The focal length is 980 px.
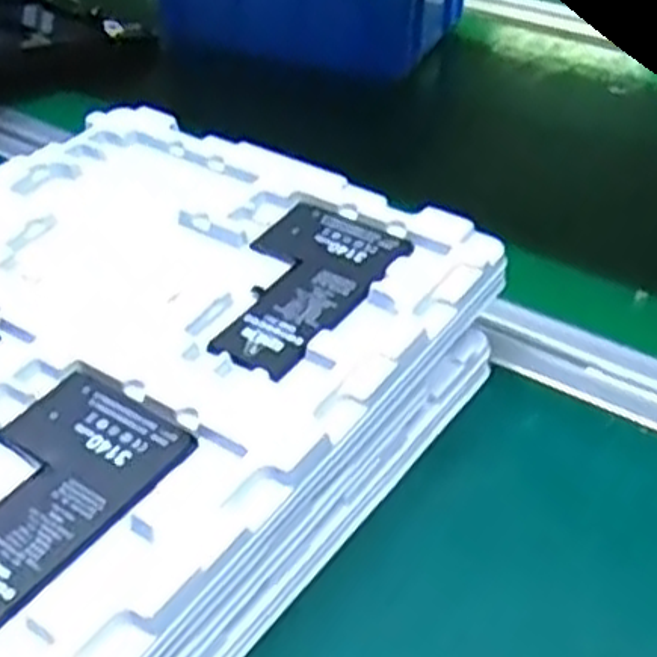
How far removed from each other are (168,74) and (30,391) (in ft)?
1.402

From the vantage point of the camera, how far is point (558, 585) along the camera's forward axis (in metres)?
0.338

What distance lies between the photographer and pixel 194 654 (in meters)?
0.294

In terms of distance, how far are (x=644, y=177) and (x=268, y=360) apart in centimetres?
38.3

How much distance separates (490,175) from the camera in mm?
664

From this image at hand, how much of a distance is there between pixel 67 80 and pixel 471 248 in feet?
1.336

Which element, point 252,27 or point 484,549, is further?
point 252,27

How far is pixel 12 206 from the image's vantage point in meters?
0.430

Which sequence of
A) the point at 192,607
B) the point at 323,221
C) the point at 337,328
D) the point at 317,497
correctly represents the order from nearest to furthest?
the point at 192,607
the point at 317,497
the point at 337,328
the point at 323,221

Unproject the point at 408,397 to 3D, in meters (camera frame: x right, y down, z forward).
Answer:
(0.030, 0.026, 0.363)

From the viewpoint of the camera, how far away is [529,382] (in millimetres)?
413

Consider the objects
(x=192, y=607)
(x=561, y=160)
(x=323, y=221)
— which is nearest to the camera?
(x=192, y=607)

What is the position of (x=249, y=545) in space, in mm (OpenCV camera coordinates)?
(-24, 66, 300)

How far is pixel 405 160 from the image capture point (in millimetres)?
683

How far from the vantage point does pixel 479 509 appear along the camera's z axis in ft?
1.193

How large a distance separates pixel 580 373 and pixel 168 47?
0.418 m

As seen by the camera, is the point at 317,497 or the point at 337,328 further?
the point at 337,328

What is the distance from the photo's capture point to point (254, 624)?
320 millimetres

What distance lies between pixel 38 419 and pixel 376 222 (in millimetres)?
163

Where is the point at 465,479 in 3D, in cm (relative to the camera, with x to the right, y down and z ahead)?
(5.3, 5.8, 37.6)

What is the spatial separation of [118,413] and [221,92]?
428mm

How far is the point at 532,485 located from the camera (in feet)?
1.225
